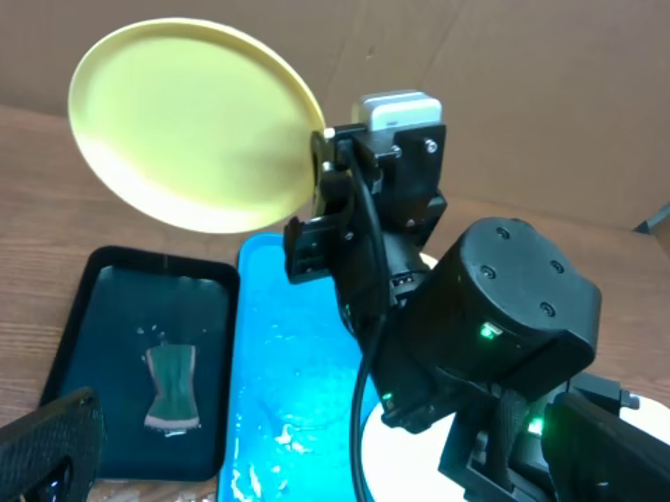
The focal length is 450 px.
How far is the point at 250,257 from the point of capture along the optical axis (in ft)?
2.161

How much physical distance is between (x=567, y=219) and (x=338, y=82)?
0.606 metres

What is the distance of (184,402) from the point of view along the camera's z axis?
0.494m

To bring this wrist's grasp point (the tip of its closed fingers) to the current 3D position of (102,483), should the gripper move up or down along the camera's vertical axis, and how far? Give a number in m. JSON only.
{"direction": "down", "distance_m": 0.193}

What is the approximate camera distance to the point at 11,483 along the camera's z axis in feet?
0.219

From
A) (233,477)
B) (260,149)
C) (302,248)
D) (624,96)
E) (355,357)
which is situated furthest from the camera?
(624,96)

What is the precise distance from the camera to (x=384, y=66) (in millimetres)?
691

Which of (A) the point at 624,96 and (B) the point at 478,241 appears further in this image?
(A) the point at 624,96

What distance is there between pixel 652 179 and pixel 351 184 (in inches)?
36.70

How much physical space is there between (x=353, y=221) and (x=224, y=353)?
0.366 meters

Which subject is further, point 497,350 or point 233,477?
point 233,477

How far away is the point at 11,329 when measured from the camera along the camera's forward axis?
496 millimetres

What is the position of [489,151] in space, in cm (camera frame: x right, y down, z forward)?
(28.3, -18.4, 83.7)

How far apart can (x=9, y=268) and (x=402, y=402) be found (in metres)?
0.529

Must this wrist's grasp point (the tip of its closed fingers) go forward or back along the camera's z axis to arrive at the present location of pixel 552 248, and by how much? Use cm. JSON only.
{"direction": "forward", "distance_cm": 9.9}

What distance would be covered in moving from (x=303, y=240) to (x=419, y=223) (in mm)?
69

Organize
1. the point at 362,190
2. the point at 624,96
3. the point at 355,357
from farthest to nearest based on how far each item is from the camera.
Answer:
the point at 624,96
the point at 355,357
the point at 362,190

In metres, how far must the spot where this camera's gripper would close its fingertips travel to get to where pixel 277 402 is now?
0.478

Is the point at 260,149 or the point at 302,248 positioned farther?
the point at 260,149

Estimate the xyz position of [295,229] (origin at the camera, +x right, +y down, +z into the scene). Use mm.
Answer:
(-23, -13, 263)

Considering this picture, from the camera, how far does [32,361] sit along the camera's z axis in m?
0.484

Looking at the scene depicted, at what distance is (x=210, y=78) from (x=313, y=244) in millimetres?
138

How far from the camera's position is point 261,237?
26.61 inches

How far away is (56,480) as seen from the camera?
0.263 feet

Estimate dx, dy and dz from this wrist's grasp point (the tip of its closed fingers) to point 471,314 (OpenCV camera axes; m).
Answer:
(0.056, -0.009, 0.085)

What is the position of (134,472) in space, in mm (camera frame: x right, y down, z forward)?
(-203, 224, 452)

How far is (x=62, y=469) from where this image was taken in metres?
0.080
